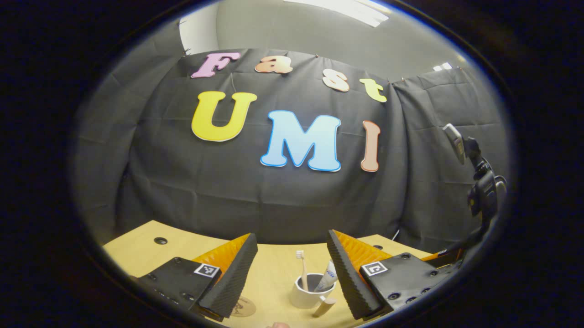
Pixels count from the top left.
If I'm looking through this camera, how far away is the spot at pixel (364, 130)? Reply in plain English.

Seen from the camera, the spot at pixel (364, 130) lies at a depth of 35.6 in.

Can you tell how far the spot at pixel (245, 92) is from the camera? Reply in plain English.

Measured from the camera, the spot at pixel (245, 92) is 29.7 in away.

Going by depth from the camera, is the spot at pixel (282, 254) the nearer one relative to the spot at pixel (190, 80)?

Yes.

